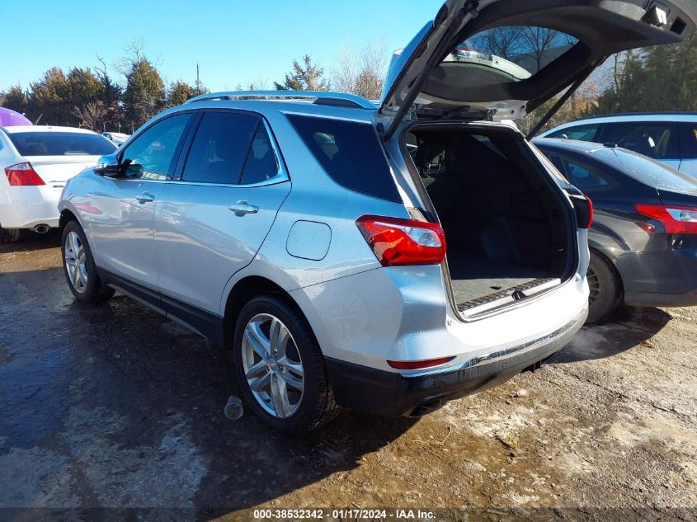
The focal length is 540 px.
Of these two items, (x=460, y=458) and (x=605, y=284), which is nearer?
(x=460, y=458)

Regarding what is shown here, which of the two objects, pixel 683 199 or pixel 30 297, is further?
pixel 30 297

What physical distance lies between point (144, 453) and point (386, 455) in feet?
4.09

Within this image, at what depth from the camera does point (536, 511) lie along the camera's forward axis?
7.86 feet

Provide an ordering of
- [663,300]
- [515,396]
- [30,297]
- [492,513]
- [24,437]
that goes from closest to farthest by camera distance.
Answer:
1. [492,513]
2. [24,437]
3. [515,396]
4. [663,300]
5. [30,297]

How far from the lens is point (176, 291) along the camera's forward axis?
3551 millimetres

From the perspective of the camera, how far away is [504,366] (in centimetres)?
252

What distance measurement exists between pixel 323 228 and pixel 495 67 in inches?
49.2

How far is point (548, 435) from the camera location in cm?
300

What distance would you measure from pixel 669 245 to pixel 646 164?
0.95m

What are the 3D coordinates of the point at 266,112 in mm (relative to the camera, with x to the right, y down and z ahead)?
(-471, -848, 3066)

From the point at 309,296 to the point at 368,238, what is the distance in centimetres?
42

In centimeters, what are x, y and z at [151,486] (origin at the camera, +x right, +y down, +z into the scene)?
(-92, 106, 252)

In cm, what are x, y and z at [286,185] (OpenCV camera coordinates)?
(-32, -39, 278)

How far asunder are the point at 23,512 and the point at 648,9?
11.3ft

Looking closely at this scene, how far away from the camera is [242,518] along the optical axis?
2348mm

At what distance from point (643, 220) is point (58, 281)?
18.7 ft

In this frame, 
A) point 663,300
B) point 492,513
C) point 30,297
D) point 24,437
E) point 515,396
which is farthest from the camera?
point 30,297

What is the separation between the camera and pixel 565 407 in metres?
3.29

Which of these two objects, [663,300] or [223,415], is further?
[663,300]

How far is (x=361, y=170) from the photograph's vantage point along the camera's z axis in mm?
2561

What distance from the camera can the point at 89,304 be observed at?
499cm

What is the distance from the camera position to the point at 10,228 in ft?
22.5
